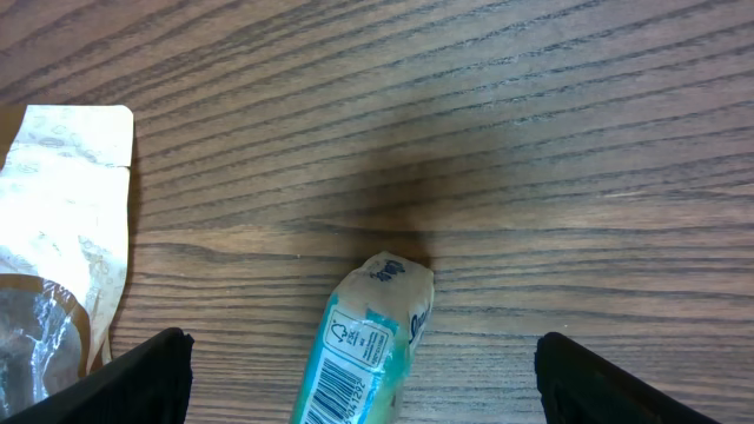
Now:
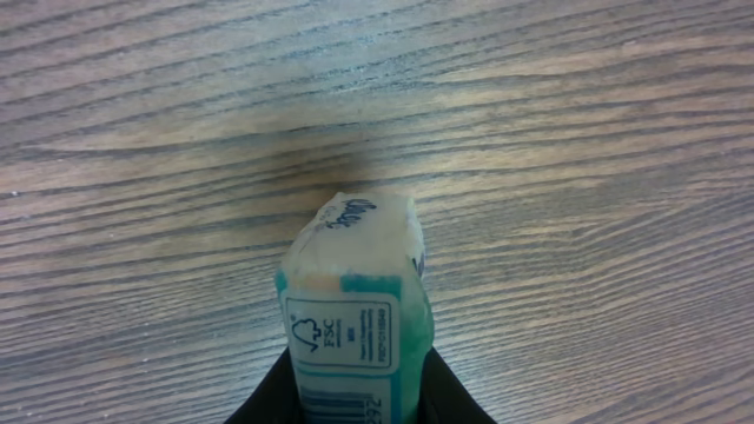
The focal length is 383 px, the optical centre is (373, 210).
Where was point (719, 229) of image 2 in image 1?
out of view
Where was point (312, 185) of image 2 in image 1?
[560, 285]
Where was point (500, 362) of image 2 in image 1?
out of view
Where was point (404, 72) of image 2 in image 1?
[688, 180]
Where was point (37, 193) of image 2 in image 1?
[314, 258]
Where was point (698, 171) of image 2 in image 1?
out of view
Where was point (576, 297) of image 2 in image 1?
out of view
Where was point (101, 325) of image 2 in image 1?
hidden
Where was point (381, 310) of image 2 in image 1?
moved
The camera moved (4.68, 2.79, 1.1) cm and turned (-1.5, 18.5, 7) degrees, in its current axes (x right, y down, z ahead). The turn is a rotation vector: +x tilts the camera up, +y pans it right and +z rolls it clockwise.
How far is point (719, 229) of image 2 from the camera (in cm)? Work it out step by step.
Match in image 1: out of view, so can't triangulate
Estimated depth ~ 17.6 cm
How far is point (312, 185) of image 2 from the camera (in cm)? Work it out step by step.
Match in image 1: (560, 285)
Lens distortion: small
With the camera's turn undone = (560, 285) rotated by (1.5, -18.5, -7) degrees = (430, 254)
Shift in x = 430 - 312 = 118 px
Pixels from centre = 430 - 373 = 57 px
Depth = (focal length * move right - pixels from centre * move ahead) / shift = (383 * 4.68 - 57 * 1.1) / 118 = (1792.44 - 62.7) / 118 = 1729.74 / 118 = 14.7 cm
